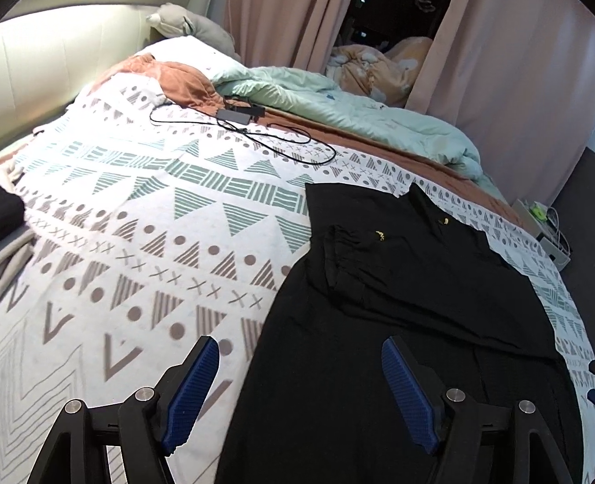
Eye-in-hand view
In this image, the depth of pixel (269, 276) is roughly 29.7 cm.
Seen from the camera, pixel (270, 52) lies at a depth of 118.6 cm.
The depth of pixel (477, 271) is 39.7 cm.
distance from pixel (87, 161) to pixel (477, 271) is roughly 74.3 cm
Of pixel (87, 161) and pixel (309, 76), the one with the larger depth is pixel (309, 76).
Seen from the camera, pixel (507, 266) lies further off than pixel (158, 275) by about 22.6 cm.
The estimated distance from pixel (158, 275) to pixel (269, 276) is 12.3 cm.
